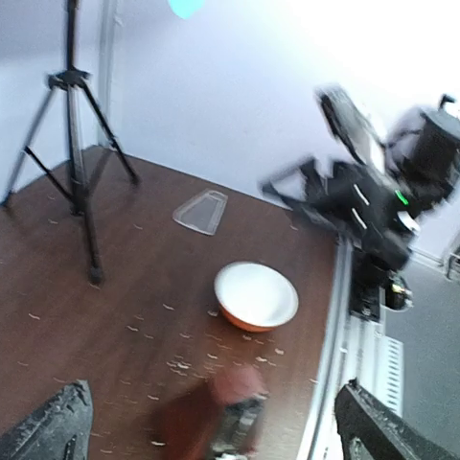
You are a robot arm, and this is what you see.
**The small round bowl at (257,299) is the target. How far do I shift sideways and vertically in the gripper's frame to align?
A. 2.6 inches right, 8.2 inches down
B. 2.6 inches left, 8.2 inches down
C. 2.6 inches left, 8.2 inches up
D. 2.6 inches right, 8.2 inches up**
A

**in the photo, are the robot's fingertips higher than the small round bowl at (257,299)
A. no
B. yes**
A

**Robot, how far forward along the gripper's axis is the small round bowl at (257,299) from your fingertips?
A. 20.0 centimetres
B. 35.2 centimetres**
B

